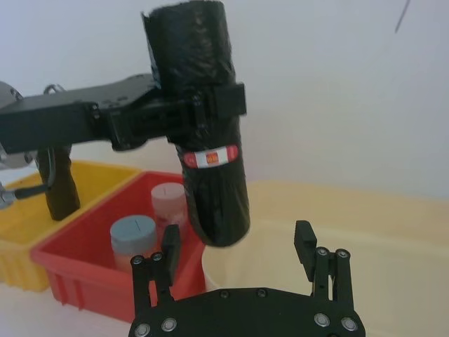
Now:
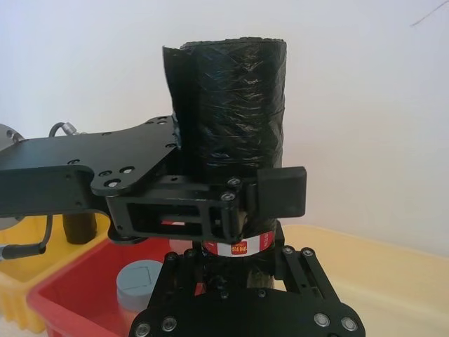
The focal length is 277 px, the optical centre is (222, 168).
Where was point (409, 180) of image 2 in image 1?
[349, 132]
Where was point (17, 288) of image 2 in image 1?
[18, 250]
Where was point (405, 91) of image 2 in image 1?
[340, 57]
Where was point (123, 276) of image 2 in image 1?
[116, 228]
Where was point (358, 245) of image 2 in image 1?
[312, 189]
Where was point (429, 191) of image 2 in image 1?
[365, 140]
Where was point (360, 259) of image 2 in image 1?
[315, 202]
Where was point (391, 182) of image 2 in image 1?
[335, 136]
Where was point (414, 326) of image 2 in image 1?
[358, 248]
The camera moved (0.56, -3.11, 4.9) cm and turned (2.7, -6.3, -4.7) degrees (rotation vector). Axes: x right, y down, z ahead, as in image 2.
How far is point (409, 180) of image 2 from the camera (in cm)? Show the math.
Same point in image 1: (349, 132)
Lens distortion: small
Corrected for the turn = (349, 132) rotated by (-2.7, 6.3, 4.7) degrees = (389, 156)
Parallax in y = 156 − 180 = -24 px
Pixels from centre = 156 − 168 = -12 px
Depth = (focal length × move down − pixels from centre × move ahead) / parallax = (277 × (-3.11) − (-12) × 4.9) / (-24) = (-861.47 − (-58.8)) / (-24) = -802.67 / (-24) = 33.4 cm
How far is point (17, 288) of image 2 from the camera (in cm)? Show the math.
Same point in image 1: (18, 250)
Lens distortion: small
Corrected for the turn = (18, 250) rotated by (-2.7, 6.3, 4.7) degrees = (53, 243)
Parallax in y = 243 − 288 = -45 px
Pixels from centre = 243 − 168 = 75 px
Depth = (focal length × move down − pixels from centre × move ahead) / parallax = (277 × (-3.11) − 75 × 4.9) / (-45) = (-861.47 − 367.5) / (-45) = -1228.97 / (-45) = 27.3 cm
